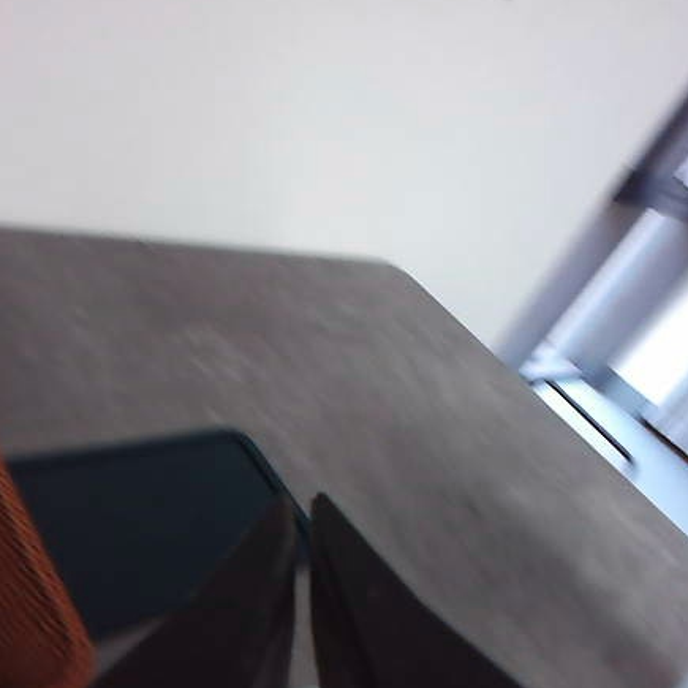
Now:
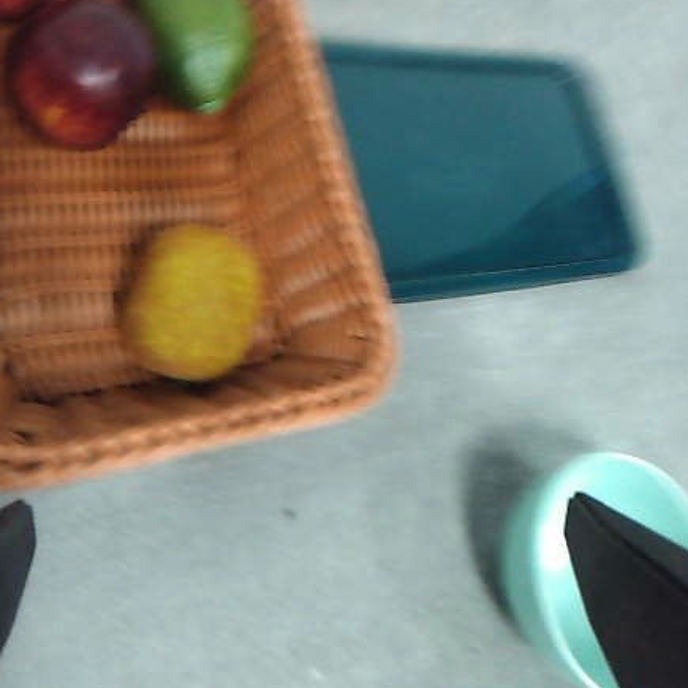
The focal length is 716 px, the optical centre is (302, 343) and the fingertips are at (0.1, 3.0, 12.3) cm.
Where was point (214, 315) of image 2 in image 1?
out of view
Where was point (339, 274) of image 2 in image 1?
[35, 614]
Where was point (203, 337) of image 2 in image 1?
out of view
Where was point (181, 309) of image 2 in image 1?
out of view
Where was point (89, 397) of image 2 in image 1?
out of view
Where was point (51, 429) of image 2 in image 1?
out of view
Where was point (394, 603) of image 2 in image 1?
out of view
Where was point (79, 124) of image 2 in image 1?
out of view
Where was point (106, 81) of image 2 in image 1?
out of view
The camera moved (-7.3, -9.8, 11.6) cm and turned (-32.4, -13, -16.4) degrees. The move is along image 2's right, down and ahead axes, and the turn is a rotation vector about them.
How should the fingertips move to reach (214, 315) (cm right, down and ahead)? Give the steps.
Same point in image 1: out of view, so can't triangulate
Depth ≈ 30.5 cm
Right of the camera = (x - centre x) × depth / focal length = (214 - 302) × 30.5 / 716 = -3.7 cm
Down from the camera = (y - centre y) × depth / focal length = (315 - 343) × 30.5 / 716 = -1.2 cm
From the fingertips = (right, down, depth) - fingertips = (-3.7, -1.2, 30.5) - (0.1, 3.0, 12.3) = (-3.8, -4.2, 18.2) cm
Is that point where the fingertips would close? no
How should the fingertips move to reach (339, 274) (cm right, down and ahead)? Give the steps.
Same point in image 1: (35, 614)
Lens distortion: small
Corrected for the turn = (35, 614) rotated by (32.4, 13, 16.4) degrees = (211, 138)
Shift in y = 138 - 274 = -136 px
Pixels from centre = 138 - 343 = -205 px
Depth = (focal length × move down - pixels from centre × move ahead) / shift = (716 × (-9.8) - (-205) × 11.6) / (-136) = (-7016.8 - (-2378)) / (-136) = -4638.8 / (-136) = 34.1 cm
Right of the camera = (x - centre x) × depth / focal length = (339 - 302) × 34.1 / 716 = 1.8 cm
Down from the camera = (y - centre y) × depth / focal length = (274 - 343) × 34.1 / 716 = -3.3 cm
From the fingertips = (right, down, depth) - fingertips = (1.8, -3.3, 34.1) - (0.1, 3.0, 12.3) = (1.7, -6.3, 21.8) cm
Is that point where the fingertips would close? no
